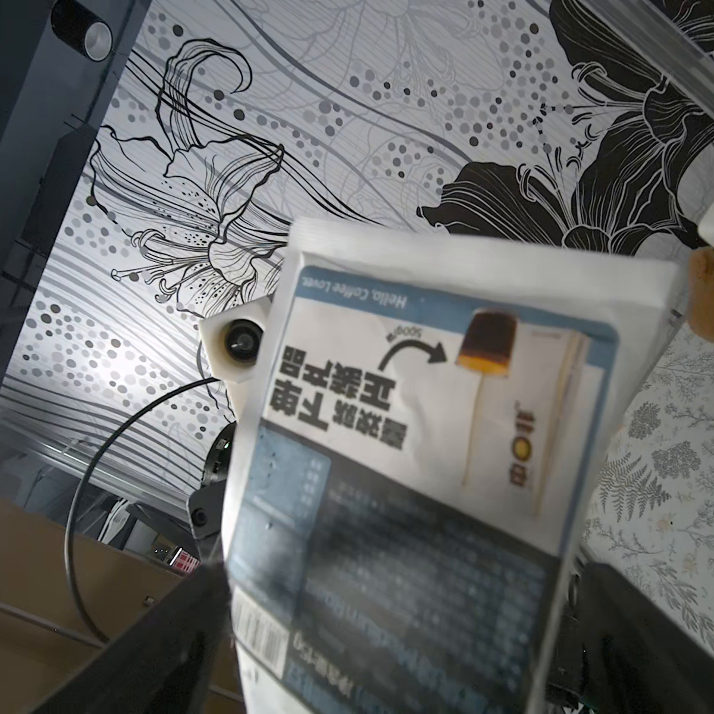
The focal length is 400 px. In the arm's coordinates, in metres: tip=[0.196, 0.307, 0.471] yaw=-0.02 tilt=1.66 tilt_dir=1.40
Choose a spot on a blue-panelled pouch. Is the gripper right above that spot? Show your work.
Blue-panelled pouch: at (431, 469)
Where the gripper would land: (405, 585)
Gap right in the image ≈ 0.029 m
Gap up in the image ≈ -0.002 m
Image right, in the arm's axes = (cos(yaw), sin(yaw)) = (cos(-0.02), sin(-0.02)) = (1.000, -0.020)
Image up, in the arm's axes = (-sin(yaw), cos(yaw)) = (0.020, 1.000)
Move = gap right × image right + gap up × image up = 0.029 × (1.000, -0.020) + (-0.002) × (0.020, 1.000) = (0.029, -0.003) m
Goal = tip + move = (0.196, 0.307) + (0.029, -0.003) = (0.225, 0.304) m
Distance to move = √(0.029² + (-0.003)²) = 0.029 m
Lined up (within 0.02 m)? 0.029 ≥ 0.02, so no
